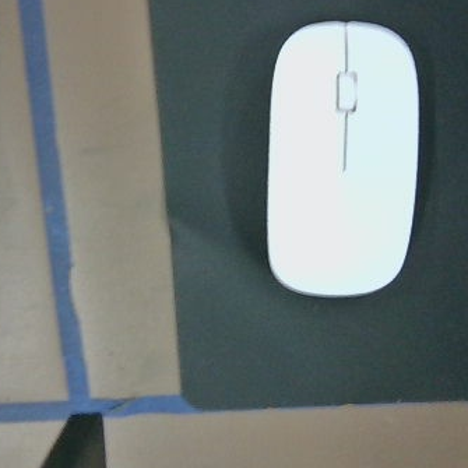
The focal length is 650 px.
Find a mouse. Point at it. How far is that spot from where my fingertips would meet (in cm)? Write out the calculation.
Where the fingertips would meet: at (297, 422), depth ≈ 16.0 cm
Mouse: at (341, 178), depth ≈ 25.2 cm
Forward = object depth − fingertip depth = 25.2 − 16.0 = 9.2 cm
Right of the fingertips ≈ 2.4 cm
Down from the fingertips ≈ -6.2 cm
Distance = √(forward² + right² + down²) = √(9.2² + 2.4² + (-6.2)²) = 11.4 cm
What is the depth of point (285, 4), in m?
0.257
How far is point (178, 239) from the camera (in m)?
0.276
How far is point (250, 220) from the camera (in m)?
0.274
